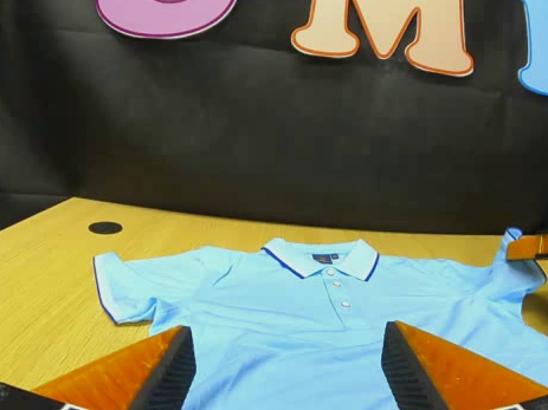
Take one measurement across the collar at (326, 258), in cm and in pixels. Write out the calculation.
Real size ~ 13.7 cm
Opposite edges: (275, 257), (377, 259)
Size in pixels = sqrt((377 - 275)**2 + (259 - 257)**2) = 102 px
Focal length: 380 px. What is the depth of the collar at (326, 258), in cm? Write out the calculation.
Depth = focal length * real size / size in pixels = 380 * 13.7 / 102 = 51.0 cm
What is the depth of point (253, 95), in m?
0.619
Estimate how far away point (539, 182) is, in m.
0.670
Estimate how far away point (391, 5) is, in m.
0.594
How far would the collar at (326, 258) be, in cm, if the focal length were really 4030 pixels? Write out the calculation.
Depth = focal length * real size / size in pixels = 4030 * 13.7 / 102 = 541.3 cm
